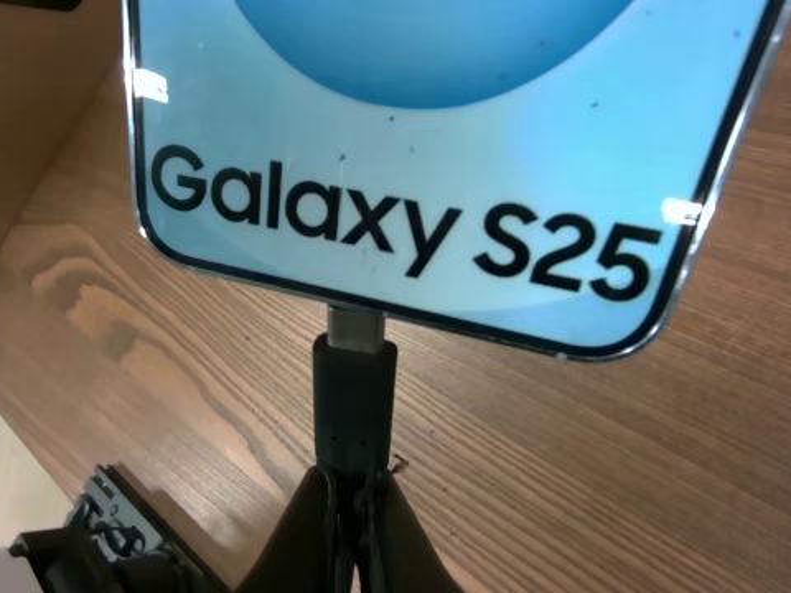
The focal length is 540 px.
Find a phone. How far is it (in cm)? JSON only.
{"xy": [442, 163], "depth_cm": 5.7}
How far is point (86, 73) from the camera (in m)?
0.75
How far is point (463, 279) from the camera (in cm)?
6.3
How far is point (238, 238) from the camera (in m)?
0.07
